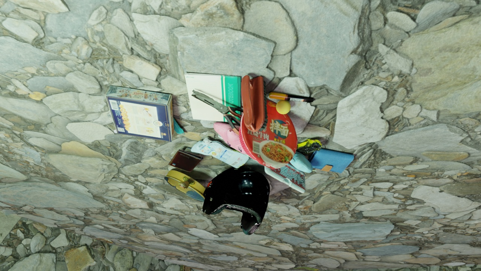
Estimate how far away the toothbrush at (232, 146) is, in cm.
120.1
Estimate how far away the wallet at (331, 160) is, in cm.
119.8
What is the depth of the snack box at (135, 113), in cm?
104.8
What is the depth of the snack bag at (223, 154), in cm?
123.2
